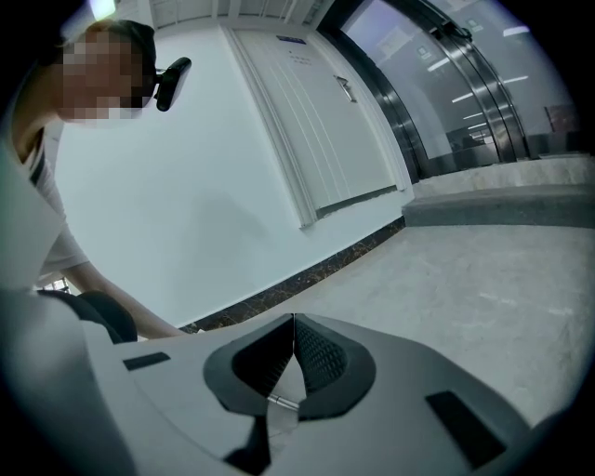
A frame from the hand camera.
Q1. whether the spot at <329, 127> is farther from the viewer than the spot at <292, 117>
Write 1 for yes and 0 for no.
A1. 1

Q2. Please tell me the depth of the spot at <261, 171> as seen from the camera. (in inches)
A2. 23.7

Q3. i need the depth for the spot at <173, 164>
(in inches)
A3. 17.4

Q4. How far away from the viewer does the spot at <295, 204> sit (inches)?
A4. 26.3

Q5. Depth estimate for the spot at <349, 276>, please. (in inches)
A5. 26.4

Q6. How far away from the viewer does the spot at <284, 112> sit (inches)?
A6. 25.8

